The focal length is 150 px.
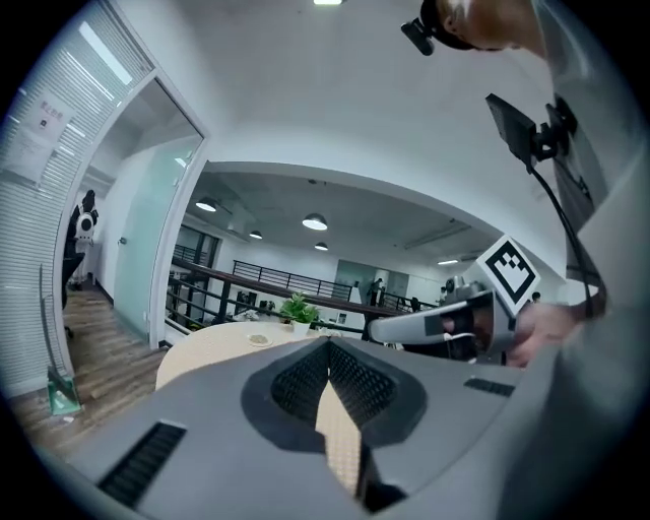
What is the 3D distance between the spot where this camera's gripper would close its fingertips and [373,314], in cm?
129.5

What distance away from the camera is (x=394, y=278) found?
6.86m

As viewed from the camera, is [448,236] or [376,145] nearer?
[376,145]

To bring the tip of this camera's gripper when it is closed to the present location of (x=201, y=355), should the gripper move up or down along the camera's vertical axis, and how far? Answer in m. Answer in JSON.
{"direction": "down", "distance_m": 0.322}

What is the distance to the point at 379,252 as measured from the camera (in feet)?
22.67

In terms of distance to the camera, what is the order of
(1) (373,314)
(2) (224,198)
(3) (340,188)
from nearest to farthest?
(1) (373,314), (3) (340,188), (2) (224,198)

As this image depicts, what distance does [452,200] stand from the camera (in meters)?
1.30

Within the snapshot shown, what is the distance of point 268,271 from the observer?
7.04 meters

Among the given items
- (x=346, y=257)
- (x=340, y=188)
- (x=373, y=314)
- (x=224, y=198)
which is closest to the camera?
(x=373, y=314)

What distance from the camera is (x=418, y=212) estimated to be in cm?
386.3

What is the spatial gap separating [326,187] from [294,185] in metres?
0.91

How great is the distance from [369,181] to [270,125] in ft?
4.53

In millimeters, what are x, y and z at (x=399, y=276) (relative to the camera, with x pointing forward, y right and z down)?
(6865, 3421, 721)

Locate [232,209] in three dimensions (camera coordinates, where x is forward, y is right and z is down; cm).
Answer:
(427.3, -304.1, -165.7)

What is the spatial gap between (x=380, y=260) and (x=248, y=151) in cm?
656.1

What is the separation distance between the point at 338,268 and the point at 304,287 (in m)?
1.84

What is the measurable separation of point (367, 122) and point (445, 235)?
463.7 centimetres

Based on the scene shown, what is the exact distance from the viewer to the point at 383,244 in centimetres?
692.1

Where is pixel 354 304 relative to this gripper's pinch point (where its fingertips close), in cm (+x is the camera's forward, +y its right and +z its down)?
(120.6, 23.4, 32.4)

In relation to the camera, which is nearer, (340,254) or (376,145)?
(376,145)

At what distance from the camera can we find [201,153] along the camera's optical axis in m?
1.18

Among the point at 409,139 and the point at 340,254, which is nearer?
the point at 409,139

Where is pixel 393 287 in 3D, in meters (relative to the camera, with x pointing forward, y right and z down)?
(6.821, 3.099, 1.240)

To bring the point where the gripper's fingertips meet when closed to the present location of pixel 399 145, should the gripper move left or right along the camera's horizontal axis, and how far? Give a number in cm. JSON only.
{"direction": "right", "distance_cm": 78.9}

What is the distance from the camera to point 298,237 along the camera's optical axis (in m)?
7.01

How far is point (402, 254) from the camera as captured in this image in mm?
6911

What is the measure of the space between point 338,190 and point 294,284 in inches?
188.18
